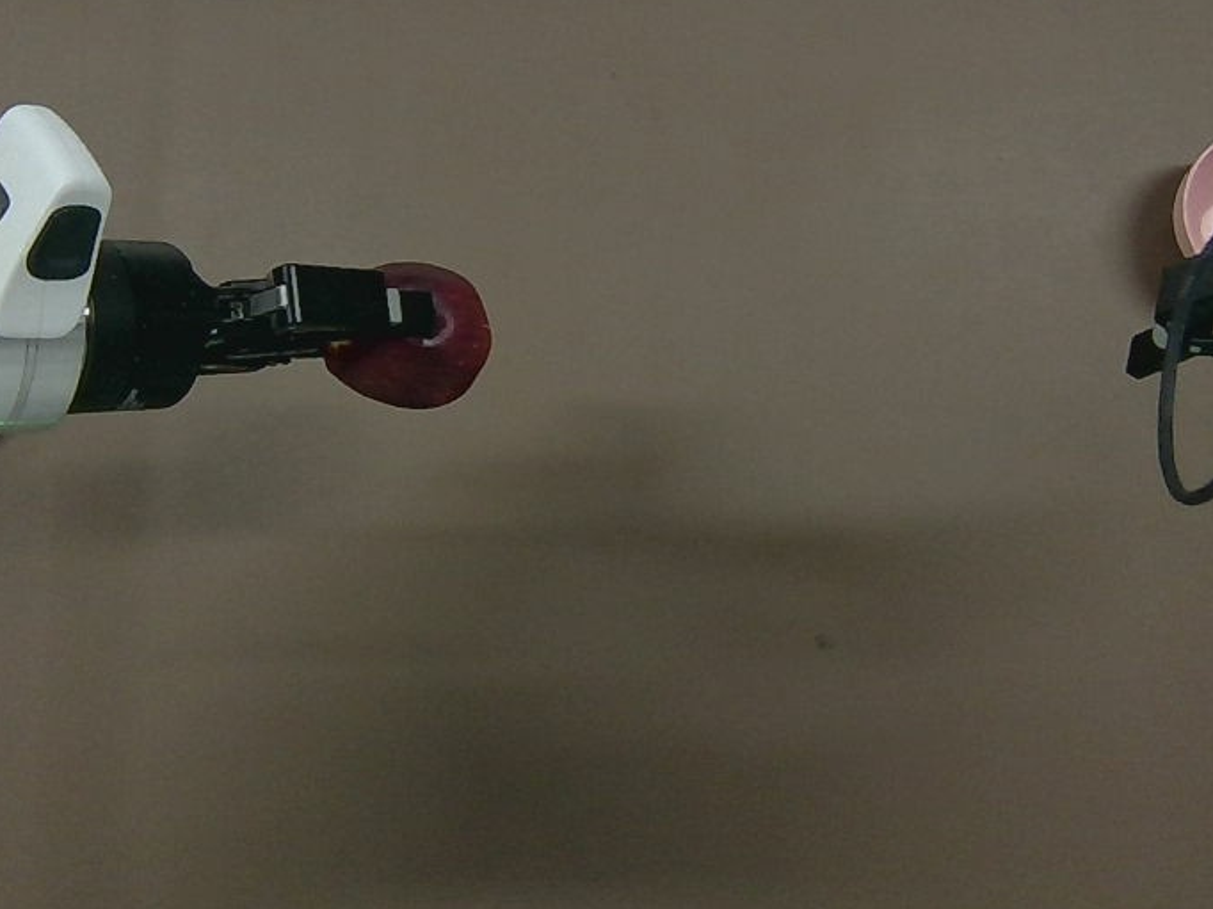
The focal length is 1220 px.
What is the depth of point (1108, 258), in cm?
89.1
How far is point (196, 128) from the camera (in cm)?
89.4
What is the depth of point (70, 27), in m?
0.897
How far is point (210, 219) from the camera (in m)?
0.888
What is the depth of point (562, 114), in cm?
89.6
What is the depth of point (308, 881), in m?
0.822
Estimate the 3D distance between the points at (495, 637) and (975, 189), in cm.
47.4
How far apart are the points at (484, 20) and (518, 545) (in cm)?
38.7
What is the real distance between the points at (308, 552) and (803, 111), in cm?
47.6
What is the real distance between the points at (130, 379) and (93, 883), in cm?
49.4
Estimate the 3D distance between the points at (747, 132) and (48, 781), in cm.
66.0
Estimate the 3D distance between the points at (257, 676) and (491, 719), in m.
0.165
